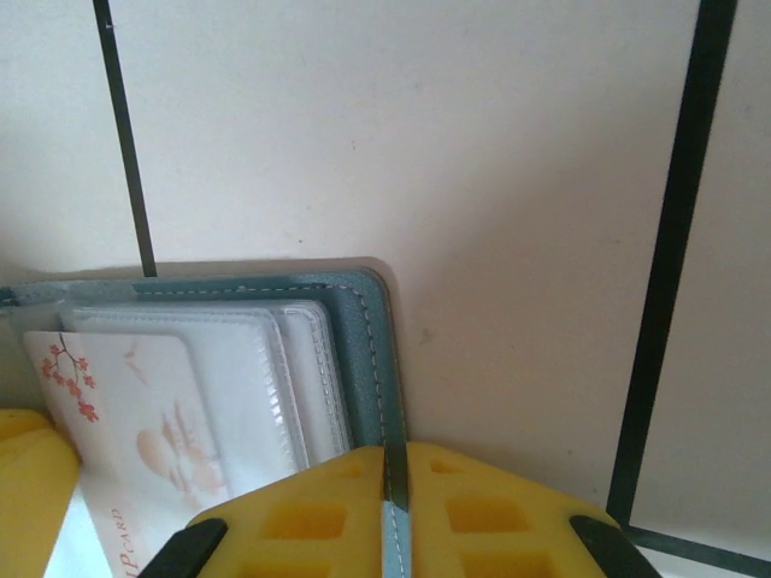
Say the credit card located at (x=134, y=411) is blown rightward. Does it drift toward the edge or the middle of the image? the middle
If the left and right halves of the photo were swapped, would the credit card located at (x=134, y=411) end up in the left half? no
